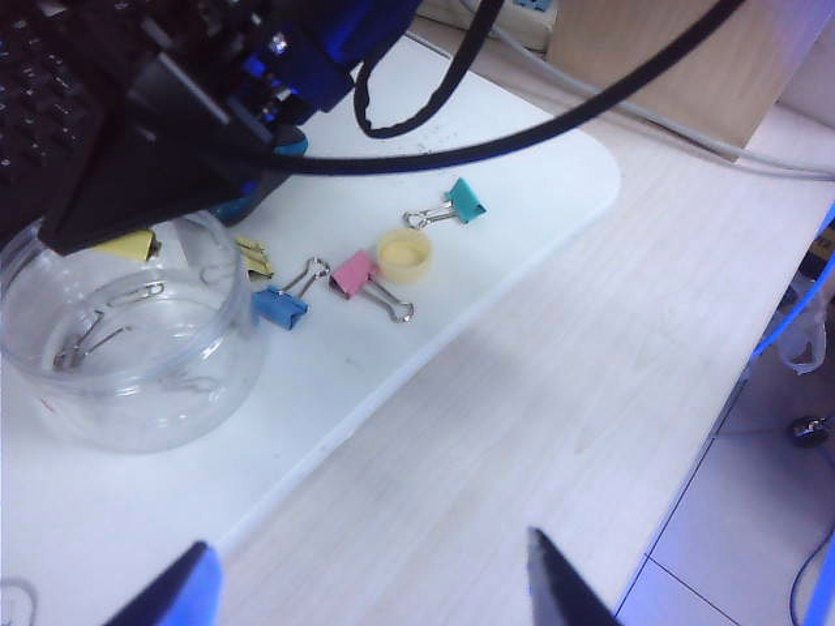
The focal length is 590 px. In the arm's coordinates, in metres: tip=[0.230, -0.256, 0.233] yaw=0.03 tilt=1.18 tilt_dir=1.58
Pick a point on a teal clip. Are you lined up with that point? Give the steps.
Teal clip: at (462, 205)
Where the gripper would land if it went straight down: below the image
Offset right in the image ≈ 0.035 m
Offset up in the image ≈ 0.255 m
Image right, in the arm's axes = (cos(yaw), sin(yaw)) = (cos(0.03), sin(0.03)) = (1.000, 0.030)
Image up, in the arm's axes = (-sin(yaw), cos(yaw)) = (-0.030, 1.000)
Move = offset right · image right + offset up · image up = 0.035 · (1.000, 0.030) + 0.255 · (-0.030, 1.000) = (0.027, 0.256) m
New position = tip + move = (0.230, -0.256) + (0.027, 0.256) = (0.257, 0.000) m
Length of the move = √(0.027² + 0.256²) = 0.257 m
Lined up (within 0.02 m)? 0.257 ≥ 0.02, so no
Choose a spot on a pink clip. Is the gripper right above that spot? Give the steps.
Pink clip: at (358, 270)
Where the gripper would land if it went straight down: below the image
Offset right in the image ≈ -0.025 m
Offset up in the image ≈ 0.197 m
Image right, in the arm's axes = (cos(yaw), sin(yaw)) = (cos(0.03), sin(0.03)) = (1.000, 0.030)
Image up, in the arm's axes = (-sin(yaw), cos(yaw)) = (-0.030, 1.000)
Move = offset right · image right + offset up · image up = -0.025 · (1.000, 0.030) + 0.197 · (-0.030, 1.000) = (-0.031, 0.196) m
New position = tip + move = (0.230, -0.256) + (-0.031, 0.196) = (0.199, -0.060) m
Length of the move = √((-0.031)² + 0.196²) = 0.198 m
Lined up (within 0.02 m)? 0.198 ≥ 0.02, so no
